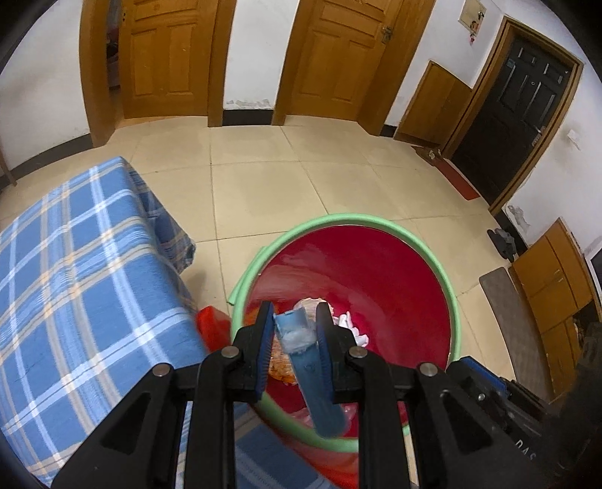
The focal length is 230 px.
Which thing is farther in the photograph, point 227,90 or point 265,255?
point 227,90

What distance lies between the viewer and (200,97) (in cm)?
128.8

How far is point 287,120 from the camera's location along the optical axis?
5.163 feet

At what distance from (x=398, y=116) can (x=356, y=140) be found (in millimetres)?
549

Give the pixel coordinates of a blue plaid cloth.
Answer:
[75, 271]

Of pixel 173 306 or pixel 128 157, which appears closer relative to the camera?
pixel 173 306

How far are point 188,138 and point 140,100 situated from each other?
687 mm

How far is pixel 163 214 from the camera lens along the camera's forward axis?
35.9 centimetres

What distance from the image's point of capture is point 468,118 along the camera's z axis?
1621mm

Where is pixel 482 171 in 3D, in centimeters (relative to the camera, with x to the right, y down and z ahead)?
(188.4, -79.2, 170.6)

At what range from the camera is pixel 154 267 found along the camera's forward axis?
0.511 feet

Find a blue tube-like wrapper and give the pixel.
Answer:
(309, 361)

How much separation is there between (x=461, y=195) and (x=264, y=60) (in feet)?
6.023

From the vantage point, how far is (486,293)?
0.978 metres

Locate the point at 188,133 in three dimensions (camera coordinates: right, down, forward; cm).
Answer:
(-71.3, -74.6, 124.4)

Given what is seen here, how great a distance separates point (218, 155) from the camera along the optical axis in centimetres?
115.1

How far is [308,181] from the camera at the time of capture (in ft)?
3.804

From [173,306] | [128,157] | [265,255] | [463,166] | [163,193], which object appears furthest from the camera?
[463,166]

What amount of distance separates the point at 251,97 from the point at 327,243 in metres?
1.434
